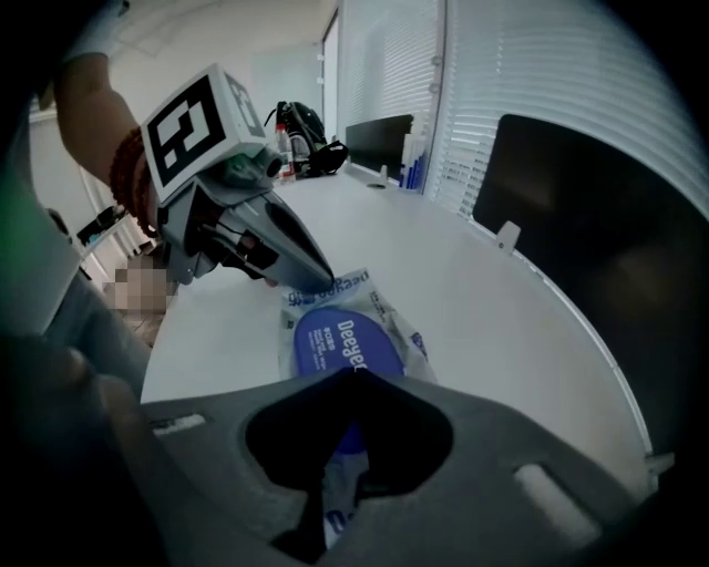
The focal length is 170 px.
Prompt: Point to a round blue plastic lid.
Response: (338, 344)

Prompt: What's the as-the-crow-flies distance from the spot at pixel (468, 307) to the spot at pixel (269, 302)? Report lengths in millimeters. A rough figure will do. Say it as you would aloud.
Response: Two hundred thirty-four millimetres

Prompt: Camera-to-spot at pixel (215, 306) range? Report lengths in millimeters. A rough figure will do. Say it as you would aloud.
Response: One hundred seventy millimetres

